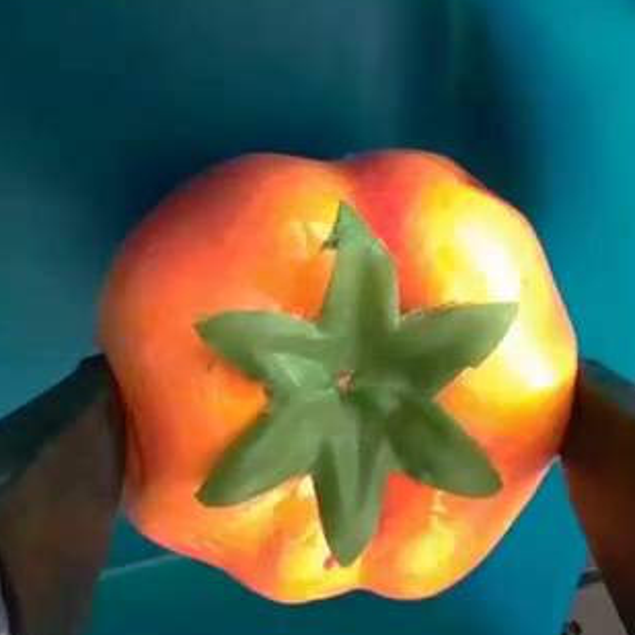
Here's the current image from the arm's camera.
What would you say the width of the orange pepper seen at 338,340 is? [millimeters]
65 millimeters

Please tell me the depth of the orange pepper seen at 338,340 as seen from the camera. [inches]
3.5 inches

